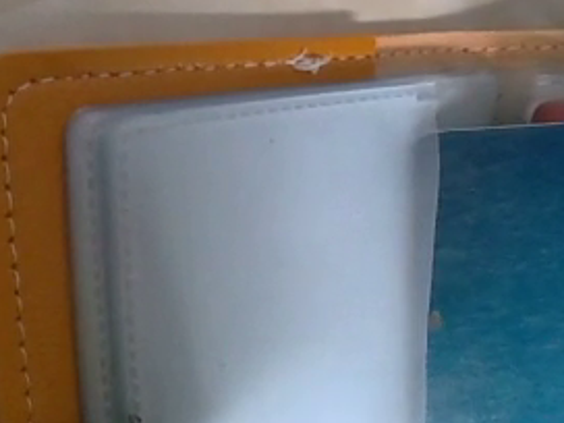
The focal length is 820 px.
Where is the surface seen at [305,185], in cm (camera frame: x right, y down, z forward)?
(0.3, -0.3, 10.5)

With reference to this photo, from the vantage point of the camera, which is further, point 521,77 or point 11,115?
point 521,77

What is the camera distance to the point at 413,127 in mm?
115

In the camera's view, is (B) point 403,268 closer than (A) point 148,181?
No

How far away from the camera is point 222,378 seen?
10.2 centimetres

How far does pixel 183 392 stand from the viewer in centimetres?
9.8

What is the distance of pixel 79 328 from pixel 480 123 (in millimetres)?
67

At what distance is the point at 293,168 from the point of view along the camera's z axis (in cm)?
10.3

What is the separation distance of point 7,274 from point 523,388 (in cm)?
7.6

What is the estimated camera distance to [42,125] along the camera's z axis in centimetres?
8.5

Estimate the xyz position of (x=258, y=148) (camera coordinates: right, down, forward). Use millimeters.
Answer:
(-3, -8, 99)

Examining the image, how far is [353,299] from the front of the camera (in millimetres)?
114

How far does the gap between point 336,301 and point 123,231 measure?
0.034 metres

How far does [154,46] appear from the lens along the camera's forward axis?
95mm

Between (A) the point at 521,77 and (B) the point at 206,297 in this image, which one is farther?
(A) the point at 521,77

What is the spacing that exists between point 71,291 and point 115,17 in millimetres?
32

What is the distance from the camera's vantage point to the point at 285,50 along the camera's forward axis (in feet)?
0.347

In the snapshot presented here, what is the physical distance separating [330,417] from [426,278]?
2.4 centimetres

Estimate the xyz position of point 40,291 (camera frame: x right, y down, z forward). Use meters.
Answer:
(-0.026, 0.009, 0.087)

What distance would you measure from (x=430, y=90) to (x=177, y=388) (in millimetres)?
54

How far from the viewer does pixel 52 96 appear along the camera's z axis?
8.5cm
